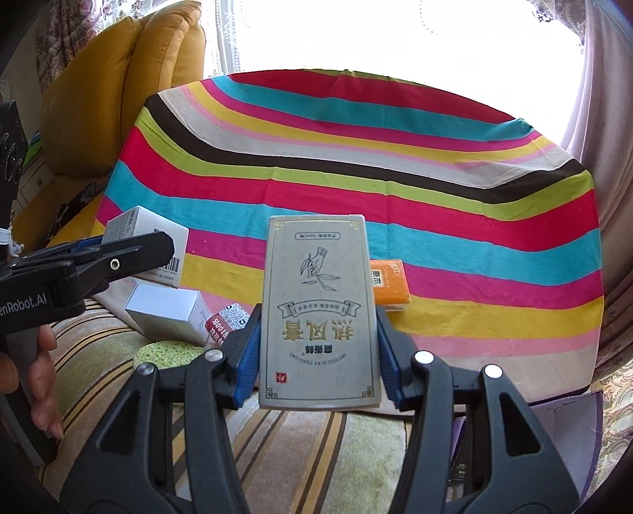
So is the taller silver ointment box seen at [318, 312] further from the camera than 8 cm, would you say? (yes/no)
Yes
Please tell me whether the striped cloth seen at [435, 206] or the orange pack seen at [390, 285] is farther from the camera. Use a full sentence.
Between the orange pack seen at [390, 285] and the striped cloth seen at [435, 206], the one that lies farther from the camera is the striped cloth.
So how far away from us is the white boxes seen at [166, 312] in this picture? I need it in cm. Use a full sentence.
Relative to the camera, the white boxes seen at [166, 312] sit at a depth of 18.3 cm.
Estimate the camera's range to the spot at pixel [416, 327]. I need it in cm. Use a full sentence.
The spot at pixel [416, 327] appears at a camera distance of 22.1 cm.
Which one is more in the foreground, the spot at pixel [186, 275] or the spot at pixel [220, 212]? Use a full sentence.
Of the spot at pixel [186, 275] and the spot at pixel [220, 212], the camera is closer to the spot at pixel [186, 275].
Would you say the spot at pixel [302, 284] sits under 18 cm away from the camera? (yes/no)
Yes
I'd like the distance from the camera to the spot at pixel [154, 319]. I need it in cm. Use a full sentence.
The camera sees the spot at pixel [154, 319] at a depth of 17.9 cm.
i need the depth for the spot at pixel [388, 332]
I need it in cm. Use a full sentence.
The spot at pixel [388, 332] lies at roughly 9.4 cm from the camera.
